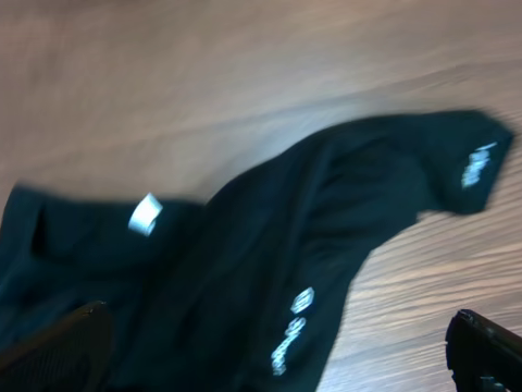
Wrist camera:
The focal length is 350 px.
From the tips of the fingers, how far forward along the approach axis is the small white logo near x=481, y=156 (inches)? ~12.3 inches.
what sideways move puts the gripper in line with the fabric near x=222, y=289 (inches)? Left: 2.4 inches.
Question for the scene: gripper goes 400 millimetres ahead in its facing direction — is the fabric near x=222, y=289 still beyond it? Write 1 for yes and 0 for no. 0
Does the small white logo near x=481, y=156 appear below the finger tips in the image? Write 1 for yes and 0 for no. 0.
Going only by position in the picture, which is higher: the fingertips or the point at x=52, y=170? The point at x=52, y=170.
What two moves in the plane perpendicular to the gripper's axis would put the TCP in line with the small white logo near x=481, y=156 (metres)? Right: 0.226 metres, down: 0.063 metres.
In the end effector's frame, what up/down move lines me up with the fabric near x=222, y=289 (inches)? Down: 6.6 inches.
